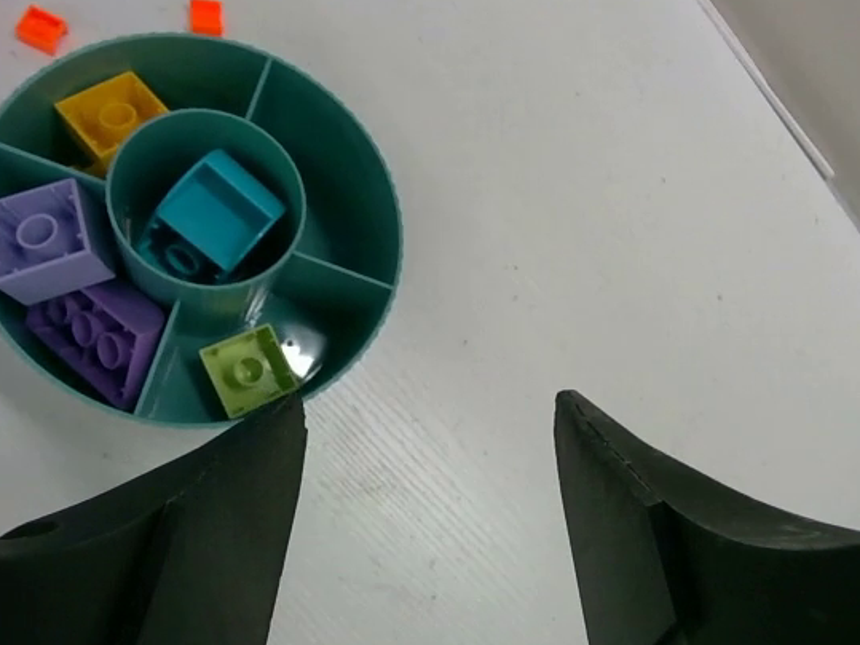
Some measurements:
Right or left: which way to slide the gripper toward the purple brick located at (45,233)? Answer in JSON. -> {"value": "left"}
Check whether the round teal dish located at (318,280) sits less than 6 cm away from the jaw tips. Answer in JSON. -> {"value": false}
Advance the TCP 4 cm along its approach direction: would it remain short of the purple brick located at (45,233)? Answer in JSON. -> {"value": true}
